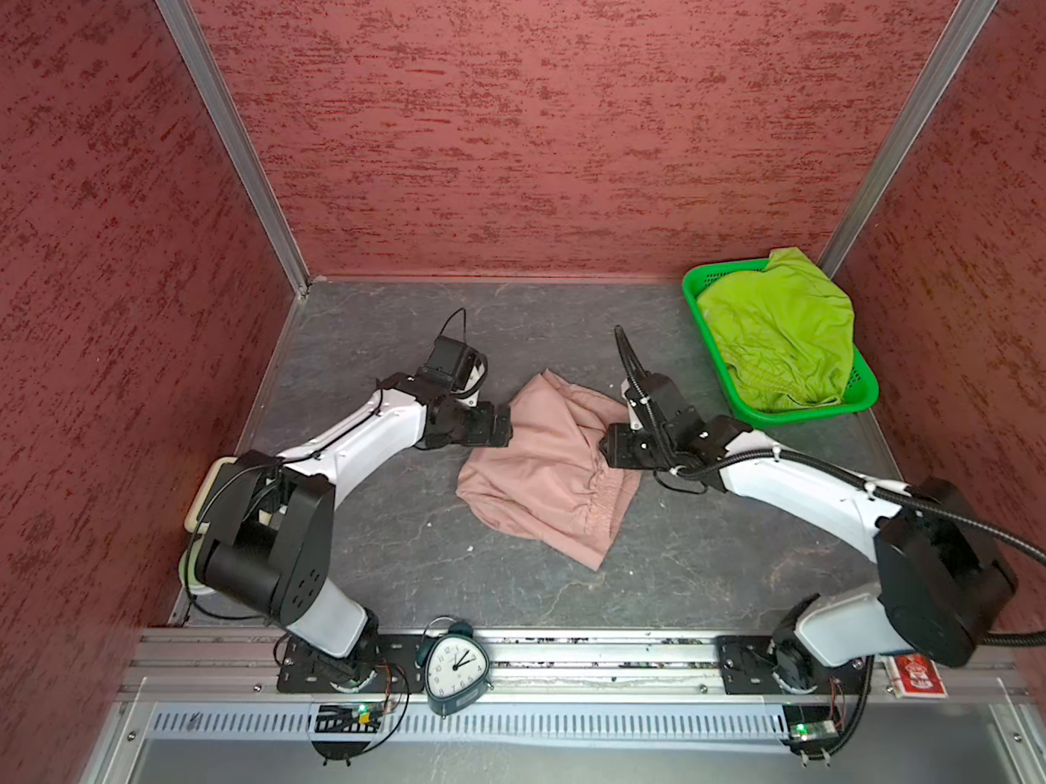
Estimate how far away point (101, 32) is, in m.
0.70
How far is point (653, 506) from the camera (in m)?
0.91
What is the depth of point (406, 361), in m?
1.09
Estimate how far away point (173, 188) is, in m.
0.84
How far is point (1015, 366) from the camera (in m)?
0.76
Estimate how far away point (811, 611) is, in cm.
63.9
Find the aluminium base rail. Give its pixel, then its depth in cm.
(209, 664), 76.8 cm
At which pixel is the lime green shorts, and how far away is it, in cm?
(782, 332), 108.9 cm
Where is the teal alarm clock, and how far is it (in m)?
(455, 665), 0.717 m
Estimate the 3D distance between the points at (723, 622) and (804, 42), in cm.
90.6
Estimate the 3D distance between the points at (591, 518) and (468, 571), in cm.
20.8
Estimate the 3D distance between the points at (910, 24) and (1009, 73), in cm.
16.3
